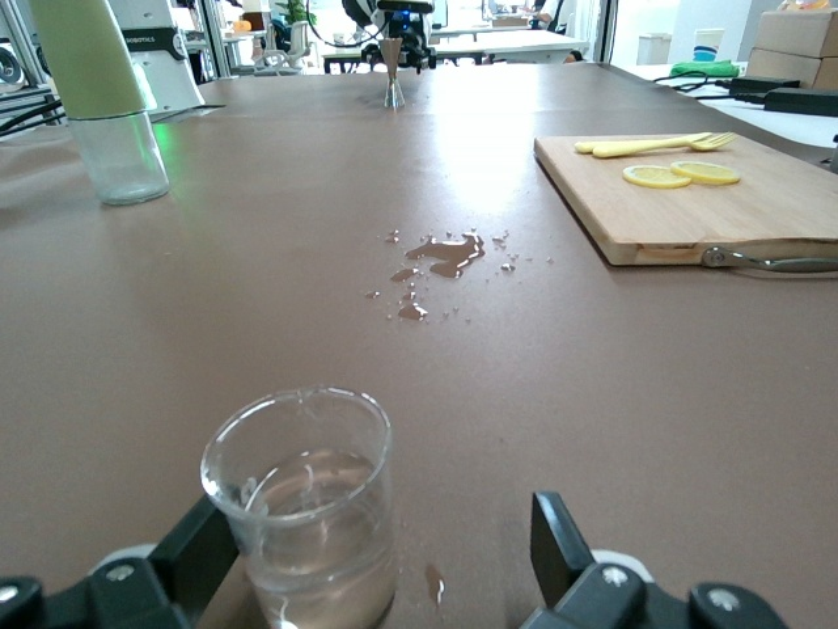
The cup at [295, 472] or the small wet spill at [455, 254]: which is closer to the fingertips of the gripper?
cup
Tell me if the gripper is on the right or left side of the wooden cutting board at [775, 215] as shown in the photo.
left
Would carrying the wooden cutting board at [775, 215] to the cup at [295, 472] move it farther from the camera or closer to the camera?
closer
